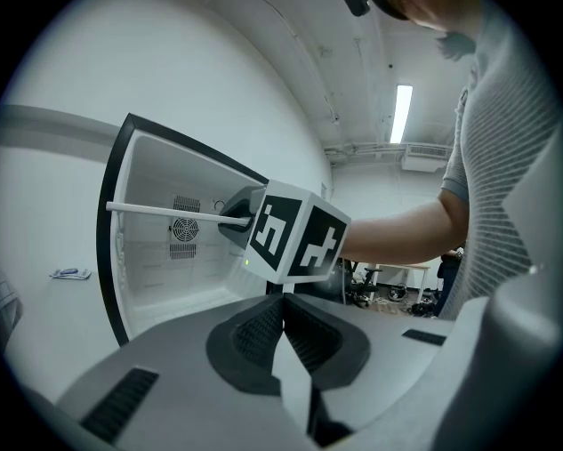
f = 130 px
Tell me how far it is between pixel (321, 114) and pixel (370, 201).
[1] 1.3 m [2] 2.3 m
[2] 2.3 m
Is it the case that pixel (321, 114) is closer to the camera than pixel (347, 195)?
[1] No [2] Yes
[2] Yes
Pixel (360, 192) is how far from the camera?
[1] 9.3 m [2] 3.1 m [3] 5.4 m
[2] 3.1 m
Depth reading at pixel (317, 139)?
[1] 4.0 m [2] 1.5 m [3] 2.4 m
[3] 2.4 m
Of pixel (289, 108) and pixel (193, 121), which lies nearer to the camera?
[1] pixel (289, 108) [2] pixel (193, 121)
[2] pixel (193, 121)
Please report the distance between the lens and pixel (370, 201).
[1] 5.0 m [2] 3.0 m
[2] 3.0 m
